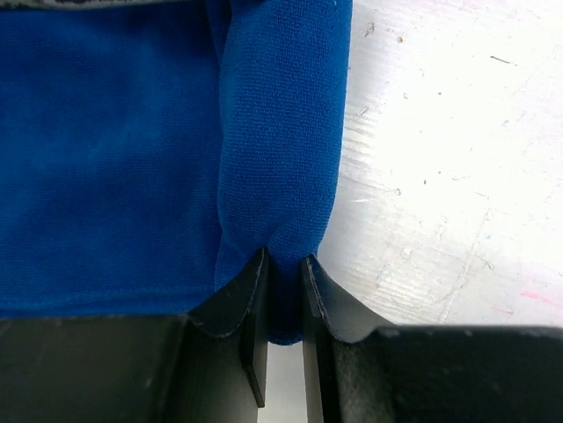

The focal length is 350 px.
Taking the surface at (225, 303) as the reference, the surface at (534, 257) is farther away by 8.1 centimetres.
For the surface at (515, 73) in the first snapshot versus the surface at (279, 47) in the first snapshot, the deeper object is the surface at (515, 73) in the first snapshot.
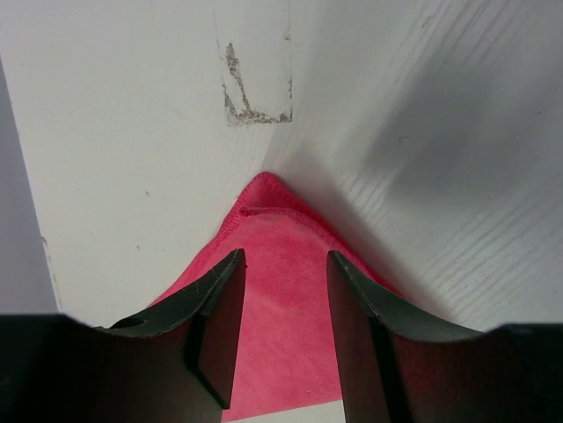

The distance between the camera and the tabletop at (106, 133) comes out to 26.8 centimetres.
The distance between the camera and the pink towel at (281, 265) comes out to 21.6 centimetres.
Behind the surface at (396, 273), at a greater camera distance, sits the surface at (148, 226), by 11.7 centimetres.
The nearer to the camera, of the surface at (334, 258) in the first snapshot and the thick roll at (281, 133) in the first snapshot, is the thick roll at (281, 133) in the first snapshot.
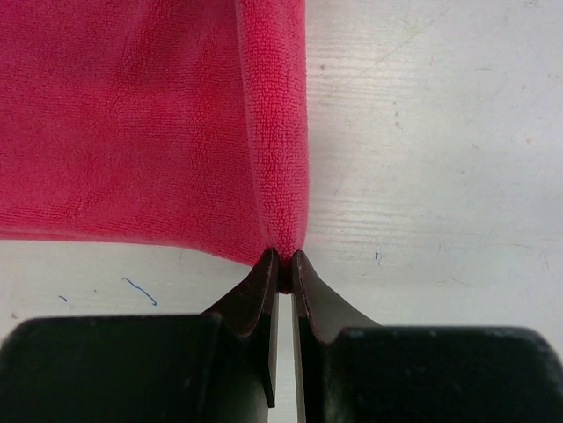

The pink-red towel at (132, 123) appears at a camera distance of 16.4 centimetres.
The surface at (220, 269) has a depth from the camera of 19.4 centimetres.
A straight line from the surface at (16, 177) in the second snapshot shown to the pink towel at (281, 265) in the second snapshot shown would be 40.2 centimetres long.
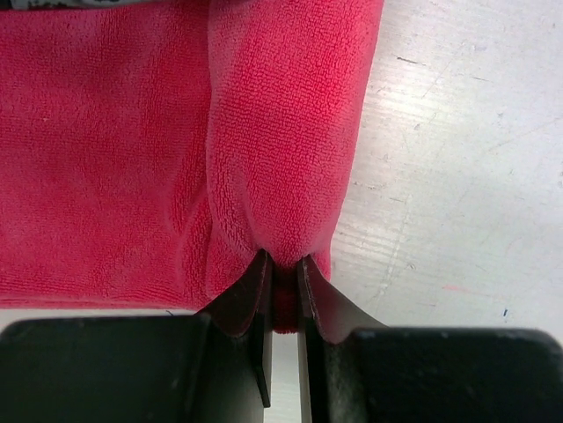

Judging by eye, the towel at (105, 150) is 15.7 centimetres from the camera.
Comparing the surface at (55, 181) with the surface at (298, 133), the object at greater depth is the surface at (55, 181).
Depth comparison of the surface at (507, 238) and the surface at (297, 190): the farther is the surface at (507, 238).
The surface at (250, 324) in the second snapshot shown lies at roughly 26.6 centimetres from the camera.
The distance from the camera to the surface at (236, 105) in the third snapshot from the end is 18.8 centimetres.
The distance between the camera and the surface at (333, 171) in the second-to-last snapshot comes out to 18.3 centimetres.
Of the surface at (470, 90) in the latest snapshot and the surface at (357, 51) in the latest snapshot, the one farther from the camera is the surface at (470, 90) in the latest snapshot.
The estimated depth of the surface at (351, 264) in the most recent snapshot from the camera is 17.7 centimetres.
